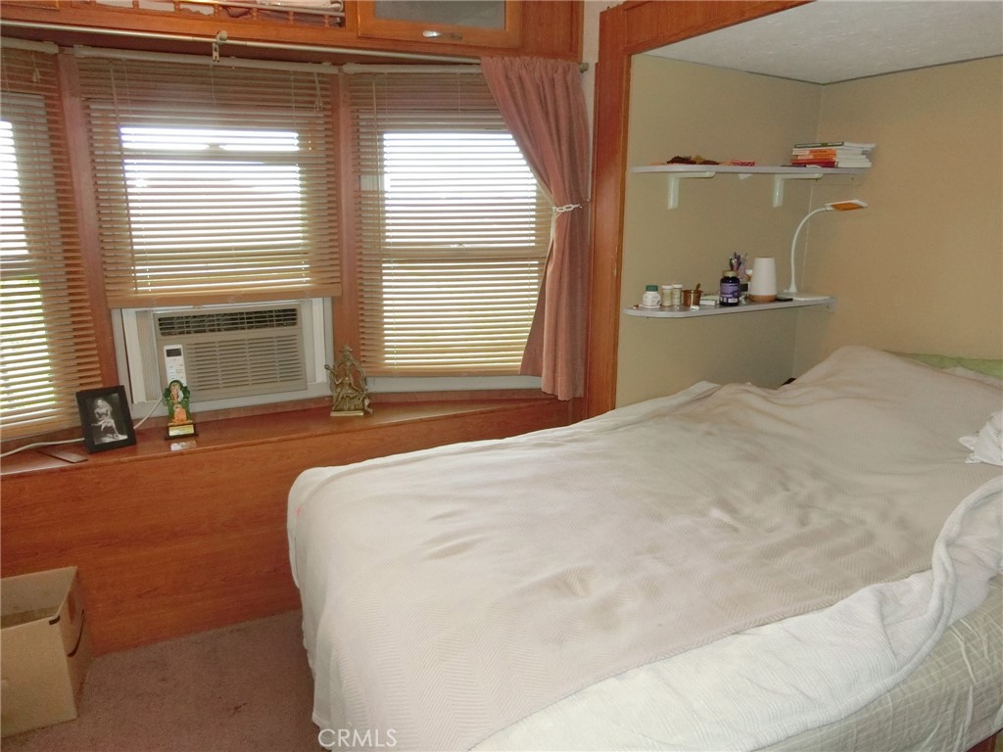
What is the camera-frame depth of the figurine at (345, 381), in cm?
253.1
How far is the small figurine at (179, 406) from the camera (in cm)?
232.0
